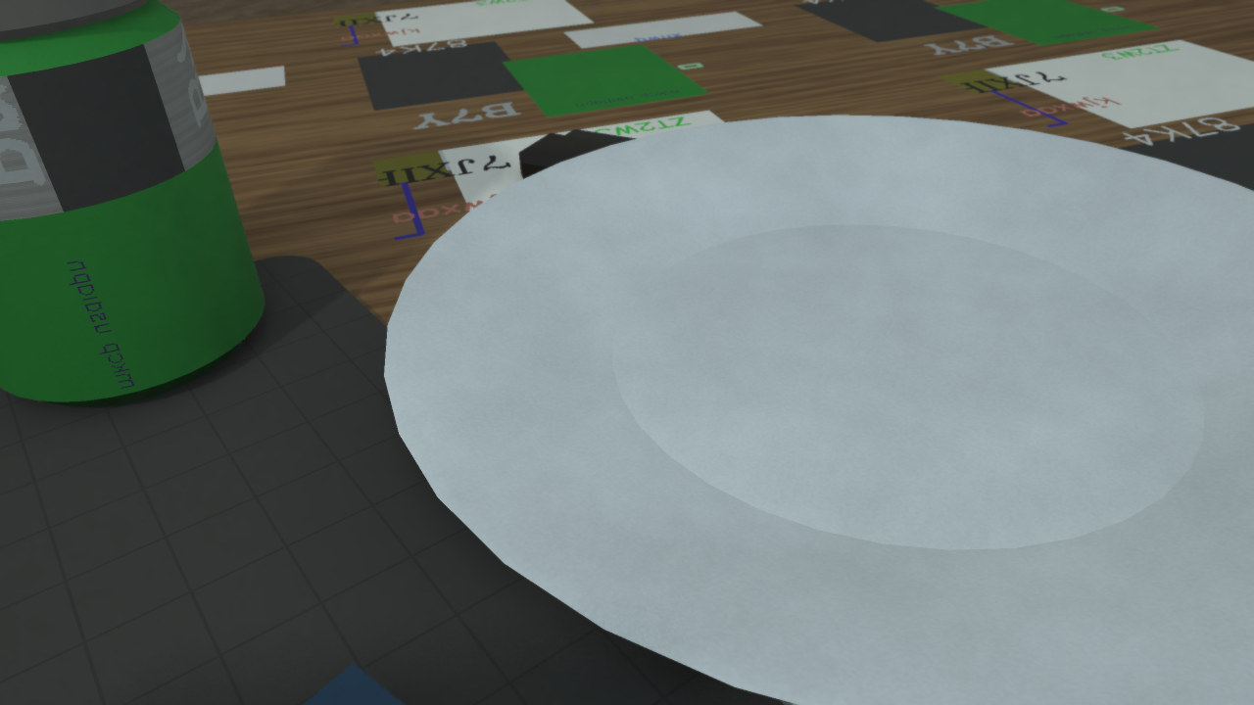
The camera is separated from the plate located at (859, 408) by 192 millimeters.
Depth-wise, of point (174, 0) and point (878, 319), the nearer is point (878, 319).
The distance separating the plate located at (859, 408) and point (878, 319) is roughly 38 millimeters.
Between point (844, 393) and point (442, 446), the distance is 89 millimeters.
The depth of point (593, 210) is 257 millimeters.
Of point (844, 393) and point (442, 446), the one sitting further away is point (844, 393).
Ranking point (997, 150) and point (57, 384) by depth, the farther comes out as point (997, 150).
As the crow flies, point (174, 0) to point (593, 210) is 3329 millimeters.
